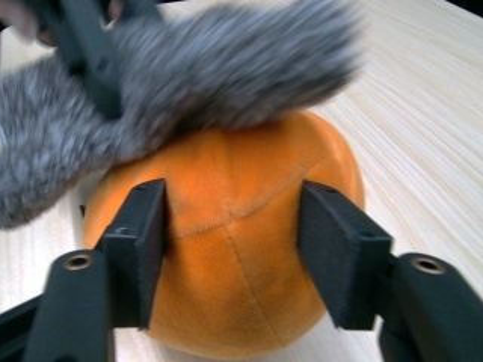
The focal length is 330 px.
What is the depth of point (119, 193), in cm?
9.9
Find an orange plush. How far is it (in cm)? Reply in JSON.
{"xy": [237, 302], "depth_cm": 9.0}
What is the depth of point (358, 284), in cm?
6.9
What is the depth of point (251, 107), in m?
0.10
